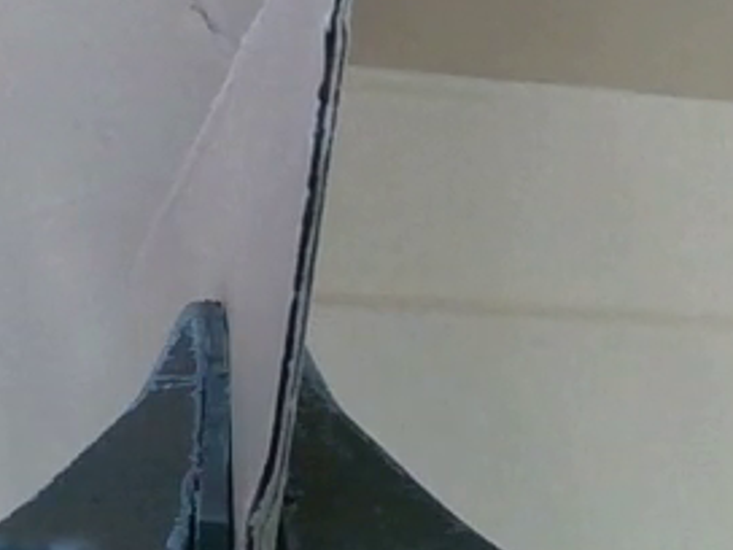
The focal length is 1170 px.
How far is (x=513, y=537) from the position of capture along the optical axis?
34.8 centimetres

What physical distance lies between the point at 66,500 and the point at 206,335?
0.155ft

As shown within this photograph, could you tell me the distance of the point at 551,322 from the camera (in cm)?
34.8

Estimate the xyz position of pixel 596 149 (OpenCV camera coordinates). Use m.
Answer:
(0.066, -0.037, 0.346)

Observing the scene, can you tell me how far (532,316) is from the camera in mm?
348

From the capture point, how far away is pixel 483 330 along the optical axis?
34.7 cm

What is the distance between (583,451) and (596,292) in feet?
0.151

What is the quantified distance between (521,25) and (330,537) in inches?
10.28

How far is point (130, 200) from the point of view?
14.60 inches

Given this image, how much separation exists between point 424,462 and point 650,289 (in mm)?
83

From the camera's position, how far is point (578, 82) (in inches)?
13.50

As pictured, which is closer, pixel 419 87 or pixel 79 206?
pixel 419 87

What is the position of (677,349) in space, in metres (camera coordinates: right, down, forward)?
(0.089, 0.021, 0.351)

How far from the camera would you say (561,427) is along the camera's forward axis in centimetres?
34.9

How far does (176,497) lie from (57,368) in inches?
11.45

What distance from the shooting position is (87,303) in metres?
0.368

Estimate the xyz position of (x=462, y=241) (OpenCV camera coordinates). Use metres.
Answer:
(0.027, -0.010, 0.345)

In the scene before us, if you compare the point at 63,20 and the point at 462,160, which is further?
the point at 63,20

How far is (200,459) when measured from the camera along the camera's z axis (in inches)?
3.79

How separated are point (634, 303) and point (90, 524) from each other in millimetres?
285

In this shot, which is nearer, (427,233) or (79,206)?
(427,233)
